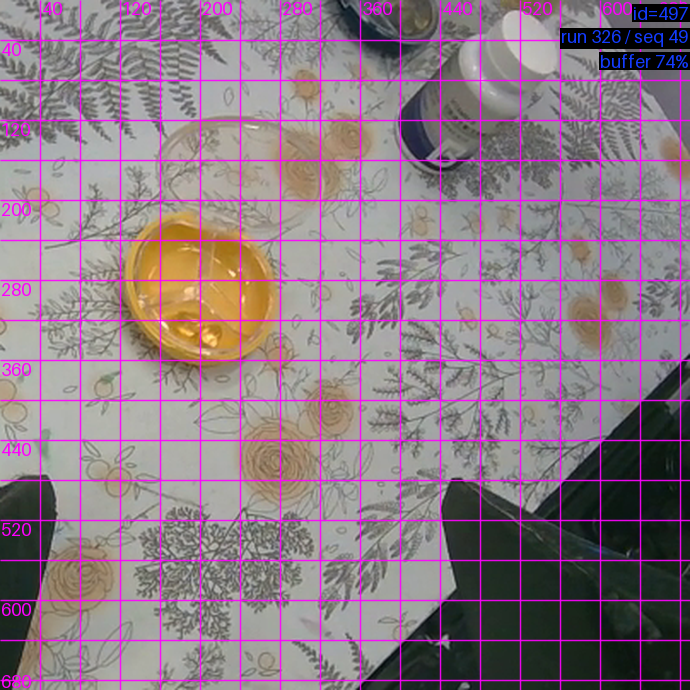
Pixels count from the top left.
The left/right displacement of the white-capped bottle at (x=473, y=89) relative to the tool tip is 5 in to the right.
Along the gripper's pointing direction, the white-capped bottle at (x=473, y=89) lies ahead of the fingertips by 11 in.
